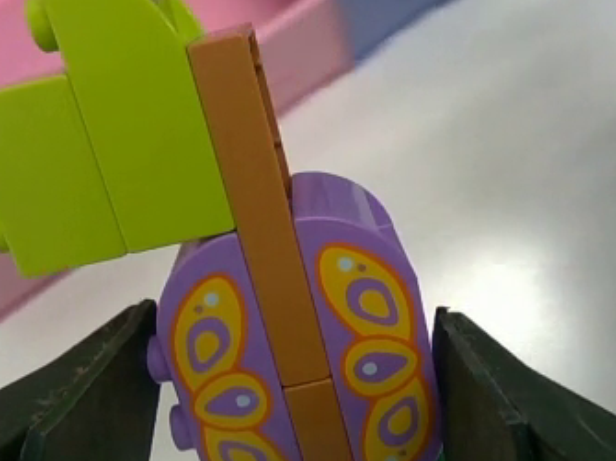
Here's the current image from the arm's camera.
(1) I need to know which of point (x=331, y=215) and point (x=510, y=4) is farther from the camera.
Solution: point (x=510, y=4)
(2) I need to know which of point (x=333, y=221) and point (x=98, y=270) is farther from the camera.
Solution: point (x=98, y=270)
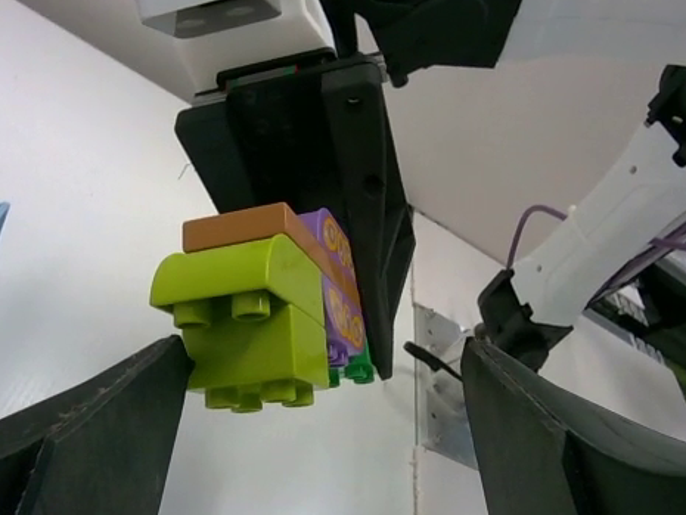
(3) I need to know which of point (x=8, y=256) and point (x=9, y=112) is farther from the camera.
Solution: point (x=9, y=112)
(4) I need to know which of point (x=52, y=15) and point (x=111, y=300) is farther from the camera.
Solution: point (x=52, y=15)
